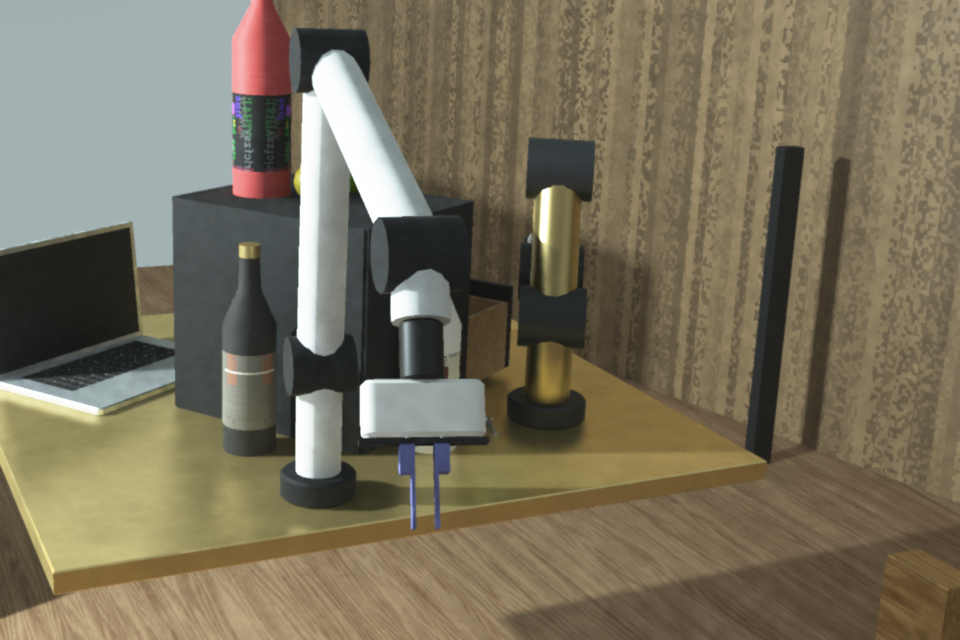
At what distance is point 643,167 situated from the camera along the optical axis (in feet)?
16.402

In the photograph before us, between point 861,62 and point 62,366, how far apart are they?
284.8cm

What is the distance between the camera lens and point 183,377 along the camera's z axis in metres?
2.112

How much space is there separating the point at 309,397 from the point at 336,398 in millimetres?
36

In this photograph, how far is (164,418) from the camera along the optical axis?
208.2 cm

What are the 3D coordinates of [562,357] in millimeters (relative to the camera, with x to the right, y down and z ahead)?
(127, 58, 2106)

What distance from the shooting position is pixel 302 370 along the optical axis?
5.686ft

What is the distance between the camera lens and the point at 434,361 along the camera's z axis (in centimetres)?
133.3

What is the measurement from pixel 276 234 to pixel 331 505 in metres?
0.418

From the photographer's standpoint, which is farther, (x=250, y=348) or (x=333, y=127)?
(x=250, y=348)

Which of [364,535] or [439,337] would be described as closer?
[439,337]

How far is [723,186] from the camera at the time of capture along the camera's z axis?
471.9 cm

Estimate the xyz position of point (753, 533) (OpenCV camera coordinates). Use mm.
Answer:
(777, 606, 3886)

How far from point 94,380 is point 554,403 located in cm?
74.0

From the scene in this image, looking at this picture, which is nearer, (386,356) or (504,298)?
(386,356)

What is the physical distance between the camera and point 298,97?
6733 millimetres

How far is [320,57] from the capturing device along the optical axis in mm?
1607
